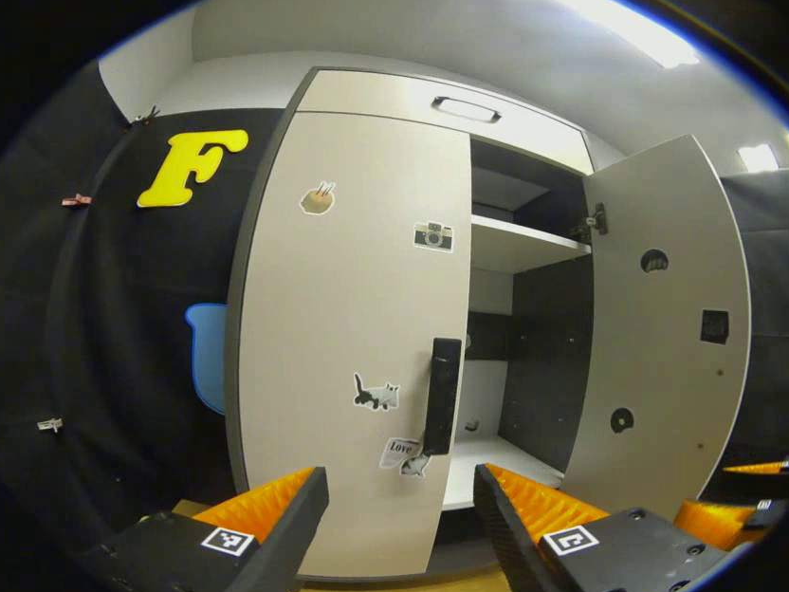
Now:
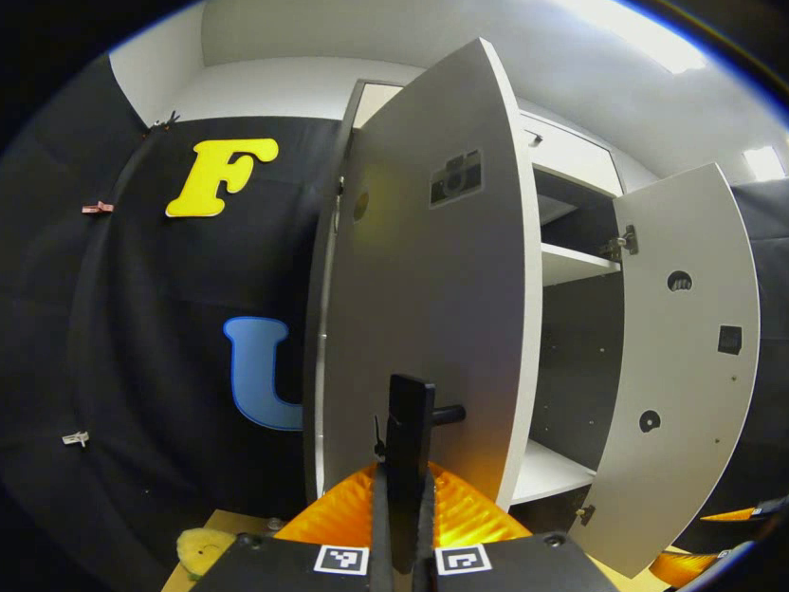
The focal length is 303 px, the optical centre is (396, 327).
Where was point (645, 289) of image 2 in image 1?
[616, 272]
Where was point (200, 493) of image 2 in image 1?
[160, 480]
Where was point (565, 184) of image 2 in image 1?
[531, 163]
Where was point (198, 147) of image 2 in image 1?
[173, 140]
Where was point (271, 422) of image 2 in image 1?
hidden
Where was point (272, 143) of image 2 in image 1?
[242, 134]
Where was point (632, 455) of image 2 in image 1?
[602, 458]
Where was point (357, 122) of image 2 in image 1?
[299, 107]
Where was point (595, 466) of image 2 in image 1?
[563, 468]
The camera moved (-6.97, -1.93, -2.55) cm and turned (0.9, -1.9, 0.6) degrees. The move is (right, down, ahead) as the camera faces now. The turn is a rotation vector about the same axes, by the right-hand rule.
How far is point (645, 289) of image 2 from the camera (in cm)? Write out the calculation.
Same point in image 1: (616, 272)
Lens distortion: too large to triangulate
Estimated depth: about 35.6 cm
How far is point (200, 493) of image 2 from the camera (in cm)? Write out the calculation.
Same point in image 1: (160, 480)
Lens distortion: too large to triangulate
Estimated depth: about 58.4 cm
